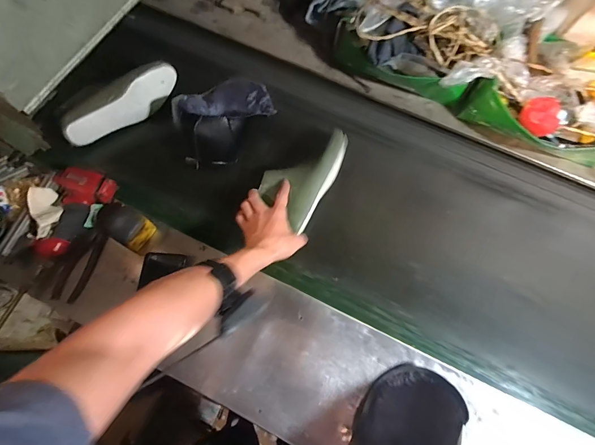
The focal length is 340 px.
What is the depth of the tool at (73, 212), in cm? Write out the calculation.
Edge pixels: (33, 251), (112, 179)
Actual span parallel to the image plane ~ 19.6 cm
Span in pixels = sqrt((112 - 33)**2 + (251 - 179)**2) = 107 px
Depth = focal length * actual span / span in pixels = 340 * 19.6 / 107 = 62.3 cm
